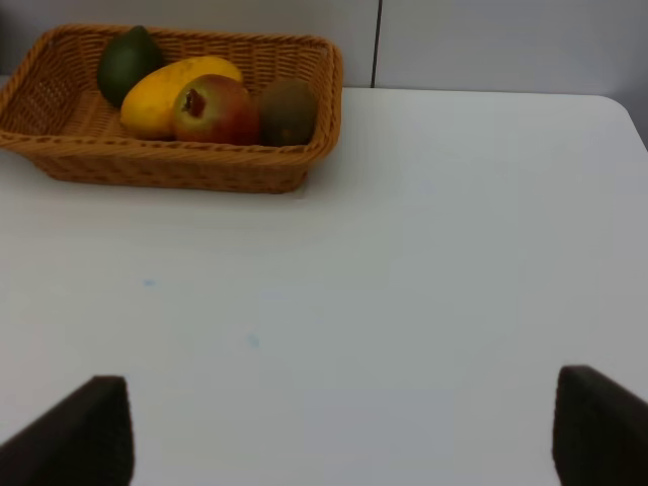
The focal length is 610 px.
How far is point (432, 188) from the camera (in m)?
0.569
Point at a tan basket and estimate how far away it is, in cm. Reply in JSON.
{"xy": [57, 120], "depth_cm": 60.5}
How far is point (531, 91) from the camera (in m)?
0.680
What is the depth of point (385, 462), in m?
0.388
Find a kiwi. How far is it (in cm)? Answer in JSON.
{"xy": [287, 103], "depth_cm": 55.3}
